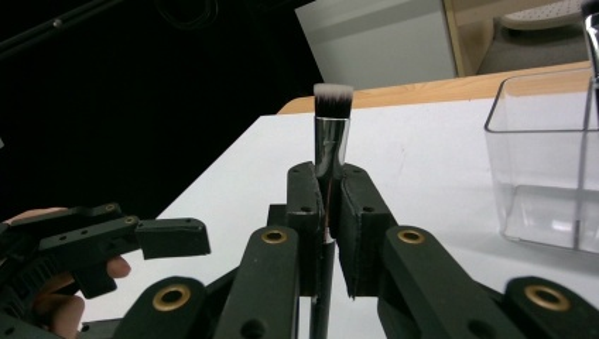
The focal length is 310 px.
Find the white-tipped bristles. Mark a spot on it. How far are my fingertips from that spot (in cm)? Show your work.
Where the fingertips would meet: pixel (323, 187), depth ≈ 11.2 cm
White-tipped bristles: pixel (334, 96), depth ≈ 9.2 cm
Forward = object depth - fingertip depth = 9.2 - 11.2 = -2.0 cm
Right of the fingertips ≈ 0.2 cm
Down from the fingertips ≈ -2.8 cm
Straight-line distance = √(forward² + right² + down²) = √((-2.0)² + 0.2² + (-2.8)²) = 3.4 cm
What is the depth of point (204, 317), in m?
0.055
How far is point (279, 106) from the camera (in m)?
1.734
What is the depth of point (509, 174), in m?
0.188
